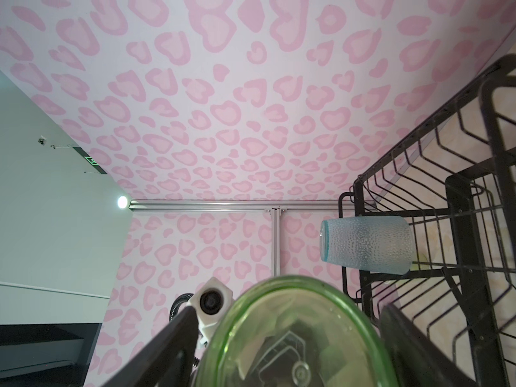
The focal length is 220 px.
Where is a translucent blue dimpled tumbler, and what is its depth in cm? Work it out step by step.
Position in the image: (370, 243)
Endpoints: (366, 270), (369, 216)
Size in pixels = √((369 − 366)² + (270 − 216)²) = 54 px
Physical size ≈ 7.1 cm
Distance = focal length × physical size ÷ size in pixels = 220 × 7.1 ÷ 54 = 28.9 cm
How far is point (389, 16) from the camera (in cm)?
35.5
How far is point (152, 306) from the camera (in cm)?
70.6
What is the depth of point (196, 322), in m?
0.094
